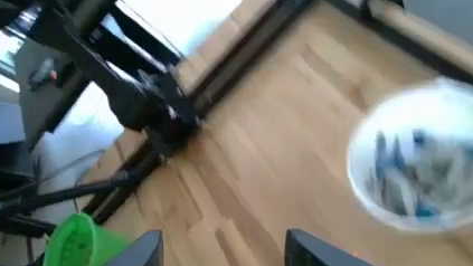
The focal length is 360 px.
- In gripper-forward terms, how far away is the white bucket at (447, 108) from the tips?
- 290 mm.
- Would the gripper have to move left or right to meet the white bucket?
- Right.
